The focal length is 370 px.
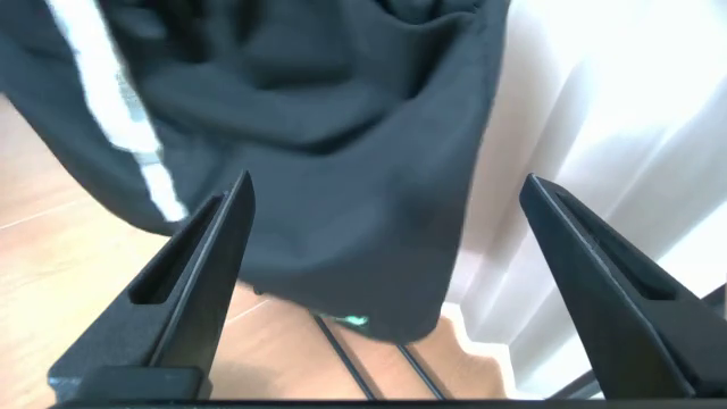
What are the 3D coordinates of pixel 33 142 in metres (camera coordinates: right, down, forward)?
(-1.388, -0.268, 1.525)

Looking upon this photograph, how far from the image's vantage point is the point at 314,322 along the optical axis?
3.747ft

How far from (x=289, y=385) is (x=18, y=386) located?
27.40 inches

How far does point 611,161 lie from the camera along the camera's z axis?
21.80 inches

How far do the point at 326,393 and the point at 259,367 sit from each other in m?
0.210

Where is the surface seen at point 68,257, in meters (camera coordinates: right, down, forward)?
(-0.962, 0.171, 1.186)

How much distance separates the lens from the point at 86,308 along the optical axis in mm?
1084

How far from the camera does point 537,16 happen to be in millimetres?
529

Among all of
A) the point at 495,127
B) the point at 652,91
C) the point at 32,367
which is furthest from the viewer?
the point at 32,367

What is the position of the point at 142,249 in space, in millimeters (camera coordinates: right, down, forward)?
(-742, 150, 1233)

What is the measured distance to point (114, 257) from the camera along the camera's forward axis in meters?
1.204

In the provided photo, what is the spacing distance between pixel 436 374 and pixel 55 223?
138.9 cm

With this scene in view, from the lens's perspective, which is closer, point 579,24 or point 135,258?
point 579,24

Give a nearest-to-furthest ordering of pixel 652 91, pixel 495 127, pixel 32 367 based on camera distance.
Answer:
pixel 652 91 < pixel 495 127 < pixel 32 367

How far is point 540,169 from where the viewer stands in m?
0.661

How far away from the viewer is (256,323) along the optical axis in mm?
1129

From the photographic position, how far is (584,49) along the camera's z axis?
50.7 centimetres

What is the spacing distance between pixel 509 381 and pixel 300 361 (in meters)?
0.610

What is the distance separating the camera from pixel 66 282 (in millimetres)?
1130

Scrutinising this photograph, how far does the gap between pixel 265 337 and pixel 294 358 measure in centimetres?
11.2

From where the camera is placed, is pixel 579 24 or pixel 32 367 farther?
pixel 32 367

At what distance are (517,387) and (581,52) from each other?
0.904 metres
